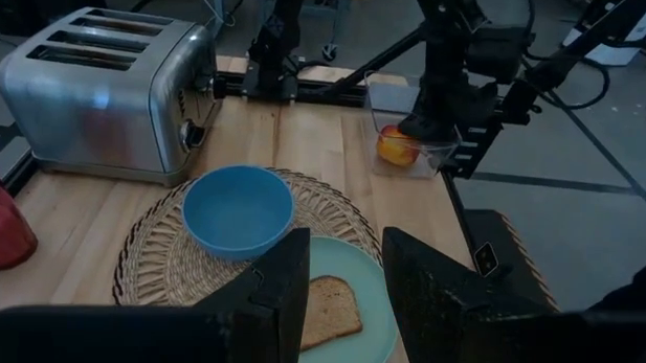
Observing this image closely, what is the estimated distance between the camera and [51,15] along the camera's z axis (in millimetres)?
2485

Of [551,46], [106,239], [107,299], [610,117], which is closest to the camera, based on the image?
[107,299]

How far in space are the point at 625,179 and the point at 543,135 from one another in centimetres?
58.2

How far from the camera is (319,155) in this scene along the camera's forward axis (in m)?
0.678

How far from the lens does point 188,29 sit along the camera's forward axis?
1.894 ft

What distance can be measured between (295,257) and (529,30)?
1.803 ft

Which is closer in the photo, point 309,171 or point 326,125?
point 309,171

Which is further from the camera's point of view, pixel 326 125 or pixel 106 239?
pixel 326 125

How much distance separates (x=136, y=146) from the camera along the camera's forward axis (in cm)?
51.2

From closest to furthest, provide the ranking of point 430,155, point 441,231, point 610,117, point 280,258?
point 280,258, point 441,231, point 430,155, point 610,117

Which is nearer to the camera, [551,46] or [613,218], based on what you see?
[613,218]

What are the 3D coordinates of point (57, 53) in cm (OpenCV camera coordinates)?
(-37.8, -18.2, 47.7)

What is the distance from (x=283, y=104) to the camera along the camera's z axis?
0.786 meters

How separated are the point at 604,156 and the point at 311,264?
2.920 m

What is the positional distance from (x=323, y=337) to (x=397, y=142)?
373mm

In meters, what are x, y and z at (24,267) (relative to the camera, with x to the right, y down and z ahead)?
(-0.394, 0.113, 0.438)

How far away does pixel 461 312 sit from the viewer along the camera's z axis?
0.198 ft

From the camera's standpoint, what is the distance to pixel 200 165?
611 mm

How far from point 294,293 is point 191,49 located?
56.9 cm

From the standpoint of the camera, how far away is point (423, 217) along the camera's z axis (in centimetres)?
59.8

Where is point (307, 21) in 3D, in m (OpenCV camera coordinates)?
(-0.162, -1.652, 3.504)

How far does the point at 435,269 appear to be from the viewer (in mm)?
75

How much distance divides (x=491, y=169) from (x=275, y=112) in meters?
1.886
